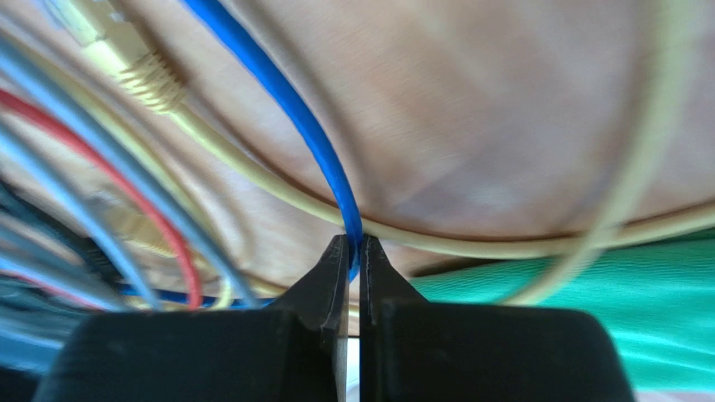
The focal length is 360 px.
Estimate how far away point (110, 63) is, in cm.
8.8
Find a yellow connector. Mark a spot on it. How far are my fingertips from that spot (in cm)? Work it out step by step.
Where the fingertips would meet: at (351, 241), depth ≈ 14.9 cm
Yellow connector: at (108, 37), depth ≈ 8.4 cm
Ahead = object depth - fingertip depth = 8.4 - 14.9 = -6.5 cm
Right of the fingertips ≈ -5.7 cm
Down from the fingertips ≈ -5.6 cm
Total distance = sqrt(ahead^2 + right^2 + down^2) = sqrt((-6.5)^2 + (-5.7)^2 + (-5.6)^2) = 10.3 cm
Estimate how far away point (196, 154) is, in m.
0.129
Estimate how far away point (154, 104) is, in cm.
9.8
